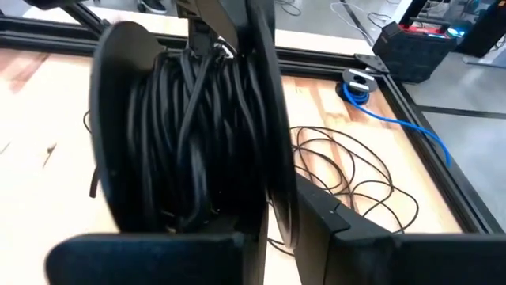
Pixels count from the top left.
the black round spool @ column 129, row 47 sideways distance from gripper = Left by 5 centimeters
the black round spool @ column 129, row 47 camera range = 9 centimeters
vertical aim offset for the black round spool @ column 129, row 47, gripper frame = Up by 6 centimeters
